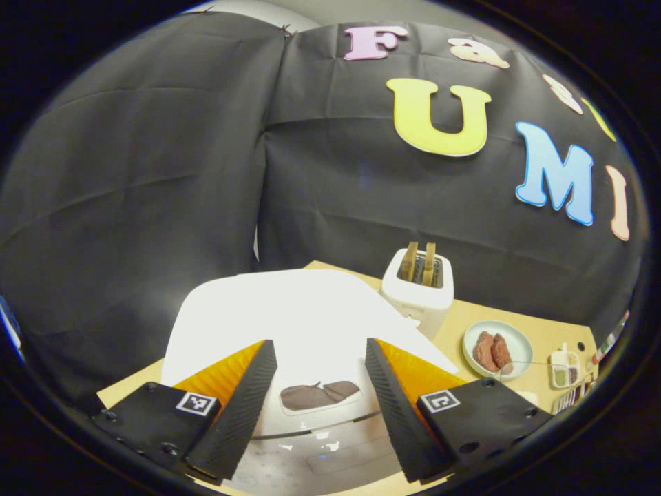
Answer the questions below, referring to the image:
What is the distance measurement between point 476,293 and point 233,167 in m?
0.990

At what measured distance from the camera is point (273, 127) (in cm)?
76.1

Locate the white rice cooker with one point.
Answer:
(288, 324)

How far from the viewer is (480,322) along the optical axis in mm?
442

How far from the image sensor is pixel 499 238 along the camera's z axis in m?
0.521

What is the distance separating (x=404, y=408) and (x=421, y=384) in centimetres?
2.2

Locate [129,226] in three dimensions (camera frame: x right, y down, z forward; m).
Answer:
(-0.630, -0.079, 0.475)

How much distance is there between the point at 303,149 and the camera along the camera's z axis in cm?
74.0

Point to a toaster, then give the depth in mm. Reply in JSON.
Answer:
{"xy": [418, 286], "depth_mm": 366}

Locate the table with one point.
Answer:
(536,331)

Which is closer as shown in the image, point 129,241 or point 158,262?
point 129,241

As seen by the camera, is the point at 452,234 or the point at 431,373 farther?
the point at 452,234

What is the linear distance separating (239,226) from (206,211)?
0.155 meters

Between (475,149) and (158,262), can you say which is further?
(158,262)

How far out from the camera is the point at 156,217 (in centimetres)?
54.7

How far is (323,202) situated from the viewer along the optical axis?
77.0cm

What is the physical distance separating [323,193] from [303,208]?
0.108 m

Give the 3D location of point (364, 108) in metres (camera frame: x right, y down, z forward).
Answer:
(0.121, -0.519, 0.584)

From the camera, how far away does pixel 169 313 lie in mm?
643

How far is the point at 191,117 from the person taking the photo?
507 millimetres
